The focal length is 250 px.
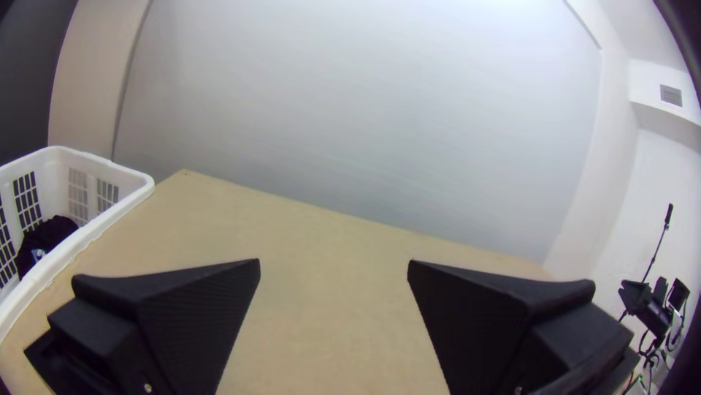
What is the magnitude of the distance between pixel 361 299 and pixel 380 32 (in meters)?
0.622

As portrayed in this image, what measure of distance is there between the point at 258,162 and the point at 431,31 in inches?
23.80

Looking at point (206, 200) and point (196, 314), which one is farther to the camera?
point (206, 200)

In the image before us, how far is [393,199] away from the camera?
28.41 inches

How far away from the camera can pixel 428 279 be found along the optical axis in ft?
0.291

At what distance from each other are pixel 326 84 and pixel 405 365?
23.86 inches

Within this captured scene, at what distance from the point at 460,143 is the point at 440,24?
1.189 feet

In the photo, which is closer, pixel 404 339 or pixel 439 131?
pixel 404 339

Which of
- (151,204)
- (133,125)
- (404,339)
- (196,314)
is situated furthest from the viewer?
(133,125)

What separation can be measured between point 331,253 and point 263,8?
62.0 centimetres

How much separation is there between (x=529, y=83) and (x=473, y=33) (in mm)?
280

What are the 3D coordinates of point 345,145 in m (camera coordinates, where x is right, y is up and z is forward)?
(0.032, 0.149, 0.653)

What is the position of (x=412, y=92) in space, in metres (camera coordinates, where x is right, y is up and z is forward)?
(0.213, 0.295, 0.609)

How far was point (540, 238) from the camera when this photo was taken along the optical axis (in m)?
0.861

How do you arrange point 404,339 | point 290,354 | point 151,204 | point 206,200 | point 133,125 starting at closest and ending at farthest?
point 290,354 < point 404,339 < point 151,204 < point 206,200 < point 133,125

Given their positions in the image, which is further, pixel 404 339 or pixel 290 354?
pixel 404 339

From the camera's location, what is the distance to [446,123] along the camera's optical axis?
646mm

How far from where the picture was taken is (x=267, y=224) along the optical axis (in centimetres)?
37.9

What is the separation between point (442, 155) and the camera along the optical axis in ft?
2.238

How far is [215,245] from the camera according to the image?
28.8 centimetres

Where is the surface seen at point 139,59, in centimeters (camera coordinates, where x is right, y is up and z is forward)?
(-58.1, 42.9, 49.7)

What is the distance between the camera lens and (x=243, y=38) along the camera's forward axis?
0.524 m

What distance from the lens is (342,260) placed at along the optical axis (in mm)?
351
